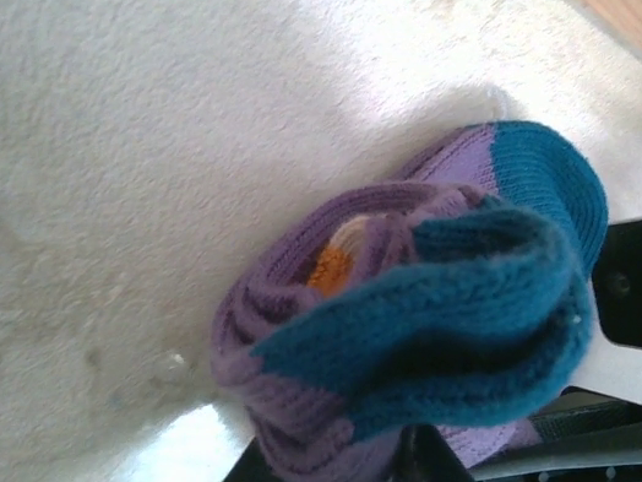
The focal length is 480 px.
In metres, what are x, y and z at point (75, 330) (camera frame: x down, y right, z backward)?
(0.016, -0.043, -0.085)

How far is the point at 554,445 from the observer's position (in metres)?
0.11

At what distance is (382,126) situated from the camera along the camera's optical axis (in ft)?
0.37

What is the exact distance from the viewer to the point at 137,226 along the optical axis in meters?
0.09

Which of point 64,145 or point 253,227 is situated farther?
point 253,227

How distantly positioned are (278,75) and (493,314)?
0.06 m

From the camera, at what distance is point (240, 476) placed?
6.3 cm

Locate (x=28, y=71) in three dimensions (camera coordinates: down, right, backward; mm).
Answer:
(-26, -45, -75)

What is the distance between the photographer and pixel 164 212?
3.52 inches

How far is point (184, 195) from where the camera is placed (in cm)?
9.1

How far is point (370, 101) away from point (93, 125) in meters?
0.06

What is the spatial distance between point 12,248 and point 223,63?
4.8cm

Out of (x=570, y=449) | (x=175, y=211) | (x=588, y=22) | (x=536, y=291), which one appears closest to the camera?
(x=536, y=291)

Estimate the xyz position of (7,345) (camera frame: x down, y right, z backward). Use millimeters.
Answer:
(17, -52, -80)

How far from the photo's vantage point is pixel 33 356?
82 millimetres

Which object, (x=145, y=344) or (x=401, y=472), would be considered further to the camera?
(x=145, y=344)

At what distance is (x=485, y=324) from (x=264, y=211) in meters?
0.05

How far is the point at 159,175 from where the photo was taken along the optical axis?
0.288ft

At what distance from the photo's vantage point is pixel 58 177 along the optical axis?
79 mm

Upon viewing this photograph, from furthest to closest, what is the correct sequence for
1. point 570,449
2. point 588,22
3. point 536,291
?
point 588,22, point 570,449, point 536,291

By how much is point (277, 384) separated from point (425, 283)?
2.5cm

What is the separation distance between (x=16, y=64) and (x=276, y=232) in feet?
0.17
